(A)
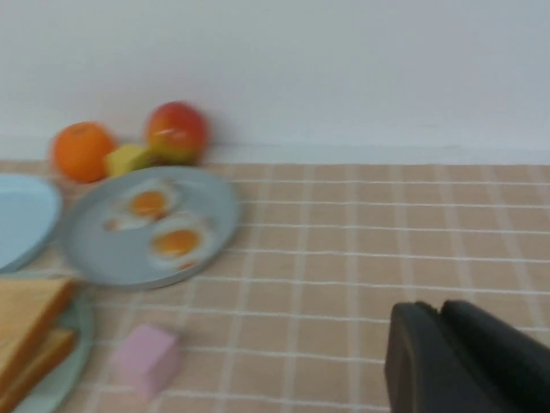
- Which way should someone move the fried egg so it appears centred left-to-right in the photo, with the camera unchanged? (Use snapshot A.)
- right
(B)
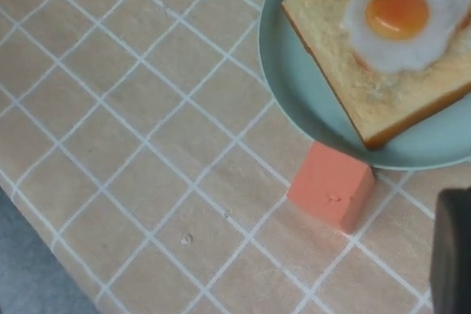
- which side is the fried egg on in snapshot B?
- right
